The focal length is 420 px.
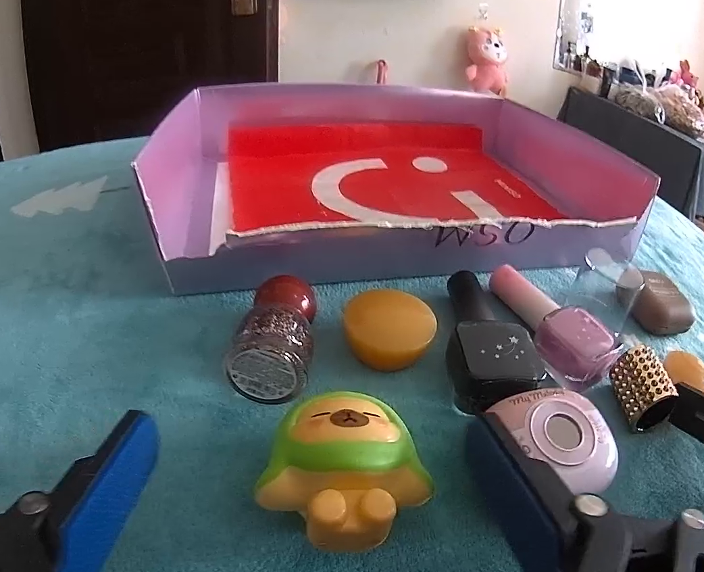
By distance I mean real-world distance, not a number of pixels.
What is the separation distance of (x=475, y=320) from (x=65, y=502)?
0.153 meters

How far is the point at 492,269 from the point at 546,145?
0.193 meters

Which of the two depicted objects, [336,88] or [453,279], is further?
[336,88]

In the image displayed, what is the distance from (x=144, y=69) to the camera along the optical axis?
0.874 meters

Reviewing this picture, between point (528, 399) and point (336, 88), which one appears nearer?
point (528, 399)

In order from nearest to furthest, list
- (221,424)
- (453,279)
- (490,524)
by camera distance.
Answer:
(490,524) → (221,424) → (453,279)

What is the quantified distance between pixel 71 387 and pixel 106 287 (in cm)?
6.9

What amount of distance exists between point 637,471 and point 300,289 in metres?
0.157

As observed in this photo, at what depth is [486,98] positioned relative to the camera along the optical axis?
1.254 ft

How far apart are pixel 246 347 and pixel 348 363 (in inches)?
1.86

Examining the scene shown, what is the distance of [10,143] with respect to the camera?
1025mm

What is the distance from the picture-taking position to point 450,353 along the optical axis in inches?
6.26

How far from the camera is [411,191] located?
0.312 metres

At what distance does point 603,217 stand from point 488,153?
161 mm

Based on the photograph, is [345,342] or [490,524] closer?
[490,524]

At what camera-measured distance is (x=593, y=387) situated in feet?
0.528

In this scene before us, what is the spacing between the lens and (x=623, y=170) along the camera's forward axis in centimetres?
25.2

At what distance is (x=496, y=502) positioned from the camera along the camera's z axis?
0.288 feet

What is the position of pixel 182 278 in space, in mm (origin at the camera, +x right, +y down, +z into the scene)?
(-76, -4, 177)

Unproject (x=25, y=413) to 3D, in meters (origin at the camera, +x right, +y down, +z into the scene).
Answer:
(-0.126, 0.049, 0.120)

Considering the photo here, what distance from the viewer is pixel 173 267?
170 mm

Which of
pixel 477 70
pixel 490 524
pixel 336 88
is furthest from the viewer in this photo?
pixel 477 70

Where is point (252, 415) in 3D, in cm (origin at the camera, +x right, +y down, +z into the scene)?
(-3.4, 4.5, 13.8)
